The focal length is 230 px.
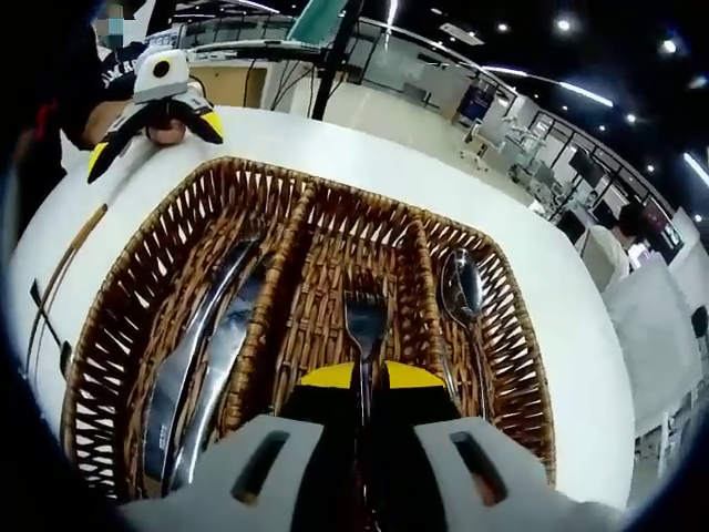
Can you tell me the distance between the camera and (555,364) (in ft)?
0.722
